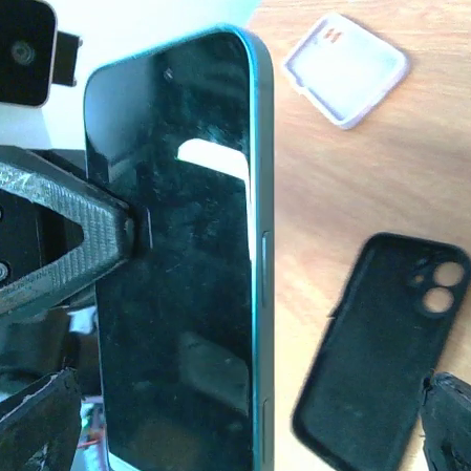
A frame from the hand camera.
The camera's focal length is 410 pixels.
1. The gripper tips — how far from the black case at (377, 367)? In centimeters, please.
approx 18.5cm
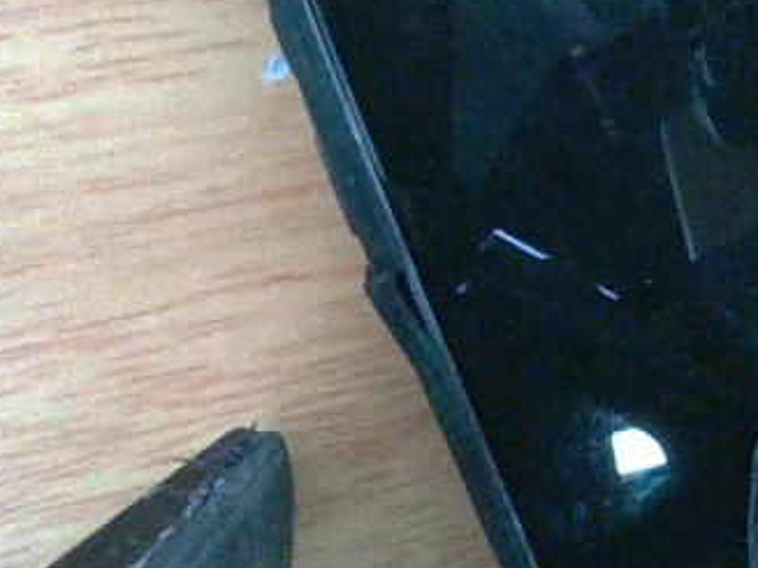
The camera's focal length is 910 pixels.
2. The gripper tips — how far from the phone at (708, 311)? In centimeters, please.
approx 2.7cm
